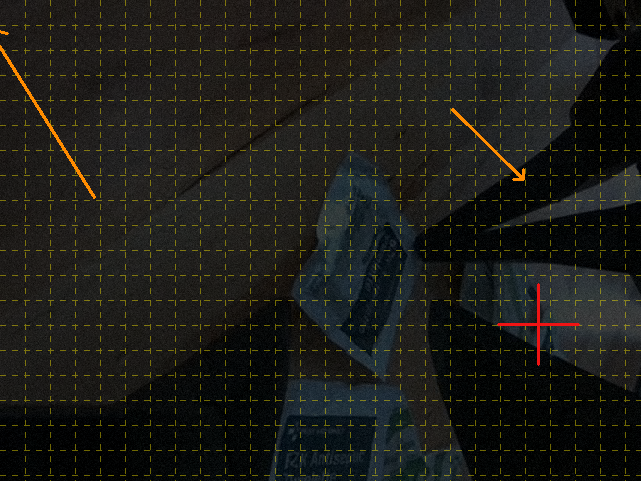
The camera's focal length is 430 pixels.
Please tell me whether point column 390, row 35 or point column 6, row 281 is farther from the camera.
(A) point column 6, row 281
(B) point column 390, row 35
B

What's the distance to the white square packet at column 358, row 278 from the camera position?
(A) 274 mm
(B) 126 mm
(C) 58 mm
B

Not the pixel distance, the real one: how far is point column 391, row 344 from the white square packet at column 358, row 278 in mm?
29 mm

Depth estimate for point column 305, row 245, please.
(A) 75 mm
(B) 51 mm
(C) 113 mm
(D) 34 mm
C

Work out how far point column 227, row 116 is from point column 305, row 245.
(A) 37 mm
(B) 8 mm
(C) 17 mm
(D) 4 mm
A

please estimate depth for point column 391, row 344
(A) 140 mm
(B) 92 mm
A

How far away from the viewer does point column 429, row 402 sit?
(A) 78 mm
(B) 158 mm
B

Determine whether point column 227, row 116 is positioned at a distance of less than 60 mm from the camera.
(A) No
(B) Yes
A

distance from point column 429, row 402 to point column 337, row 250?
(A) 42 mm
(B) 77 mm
B

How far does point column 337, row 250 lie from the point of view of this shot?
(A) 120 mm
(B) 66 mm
A

